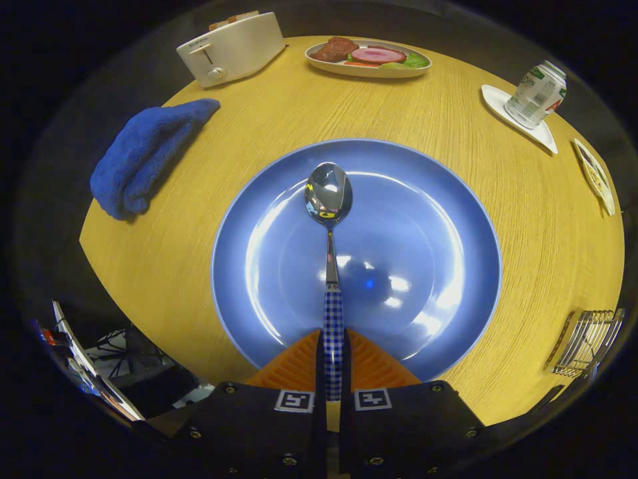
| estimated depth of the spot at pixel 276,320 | 0.148 meters. |
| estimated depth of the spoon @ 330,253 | 0.151 meters. |
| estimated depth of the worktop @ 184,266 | 0.179 meters. |
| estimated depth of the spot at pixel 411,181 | 0.159 meters. |
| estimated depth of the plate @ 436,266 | 0.145 meters. |
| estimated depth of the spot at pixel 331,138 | 0.193 meters. |
